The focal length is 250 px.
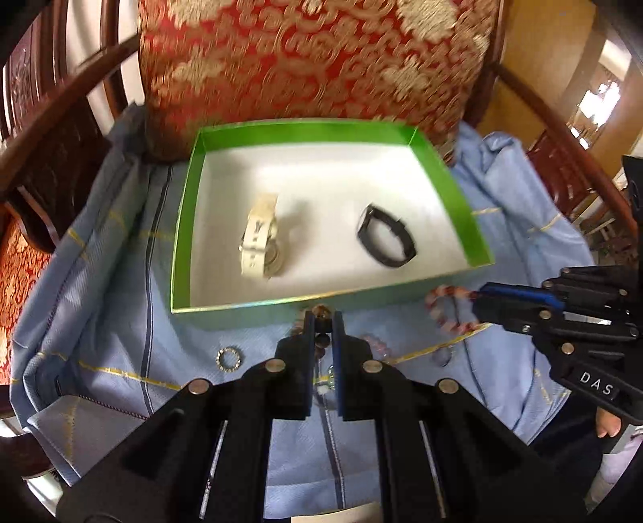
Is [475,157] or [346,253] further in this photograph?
[475,157]

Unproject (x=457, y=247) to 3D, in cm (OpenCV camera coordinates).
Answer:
(15.3, -1.0, 24.6)

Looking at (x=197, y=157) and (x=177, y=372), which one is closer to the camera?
(x=177, y=372)

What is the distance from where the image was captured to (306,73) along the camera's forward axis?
20.2 cm

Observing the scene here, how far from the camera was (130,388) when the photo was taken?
15.0 centimetres

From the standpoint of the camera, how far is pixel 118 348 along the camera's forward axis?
164 mm

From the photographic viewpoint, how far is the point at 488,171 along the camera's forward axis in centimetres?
31.5

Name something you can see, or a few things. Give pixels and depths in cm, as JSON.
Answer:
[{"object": "green box", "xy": [193, 193], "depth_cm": 21.0}]

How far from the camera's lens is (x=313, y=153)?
297 mm

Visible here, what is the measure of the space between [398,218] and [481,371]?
0.209 m

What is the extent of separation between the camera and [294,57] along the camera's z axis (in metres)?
0.185

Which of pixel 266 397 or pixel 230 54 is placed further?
pixel 230 54

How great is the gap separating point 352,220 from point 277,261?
4.02 inches

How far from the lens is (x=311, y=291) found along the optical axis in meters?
0.237

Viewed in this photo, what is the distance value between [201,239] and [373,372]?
0.713ft

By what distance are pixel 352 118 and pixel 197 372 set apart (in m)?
0.315

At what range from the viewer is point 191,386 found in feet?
0.218

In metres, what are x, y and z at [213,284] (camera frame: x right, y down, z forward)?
(-0.104, 0.028, 0.223)
